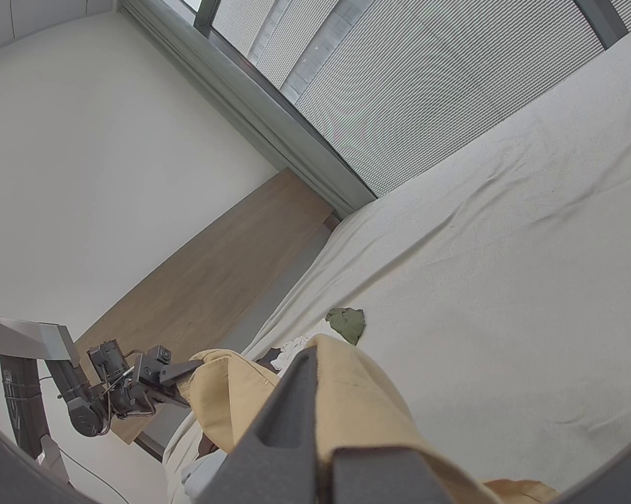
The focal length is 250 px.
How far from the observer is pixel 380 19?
793mm

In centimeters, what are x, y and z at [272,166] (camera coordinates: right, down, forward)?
(-27.6, -53.6, 150.8)

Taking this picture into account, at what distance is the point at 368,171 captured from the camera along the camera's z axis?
1.340 metres

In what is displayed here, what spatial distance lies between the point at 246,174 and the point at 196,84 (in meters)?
0.724

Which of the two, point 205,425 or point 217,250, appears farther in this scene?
point 217,250

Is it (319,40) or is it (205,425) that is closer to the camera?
(205,425)

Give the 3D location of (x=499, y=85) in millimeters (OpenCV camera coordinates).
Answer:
(761, -657, 735)

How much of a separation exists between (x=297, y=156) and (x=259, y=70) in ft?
2.047

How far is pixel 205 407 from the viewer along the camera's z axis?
0.250 m

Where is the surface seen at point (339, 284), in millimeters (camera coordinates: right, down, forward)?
(74, 102, 797)

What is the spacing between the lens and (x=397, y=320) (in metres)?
0.457

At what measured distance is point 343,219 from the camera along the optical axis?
1.463 meters

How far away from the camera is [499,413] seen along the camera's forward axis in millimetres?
200

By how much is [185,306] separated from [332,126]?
1157mm

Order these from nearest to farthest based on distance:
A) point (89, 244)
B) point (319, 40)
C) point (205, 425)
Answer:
1. point (205, 425)
2. point (89, 244)
3. point (319, 40)

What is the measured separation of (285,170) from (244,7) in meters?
1.030

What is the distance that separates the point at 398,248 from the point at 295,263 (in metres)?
0.703

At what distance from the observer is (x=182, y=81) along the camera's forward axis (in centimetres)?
131.7

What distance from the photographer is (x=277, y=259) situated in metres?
1.211

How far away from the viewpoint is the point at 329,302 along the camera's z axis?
2.411ft

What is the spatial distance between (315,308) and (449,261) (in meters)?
0.438

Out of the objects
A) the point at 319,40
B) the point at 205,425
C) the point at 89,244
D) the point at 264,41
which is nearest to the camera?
the point at 205,425

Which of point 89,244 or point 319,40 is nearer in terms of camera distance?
point 89,244
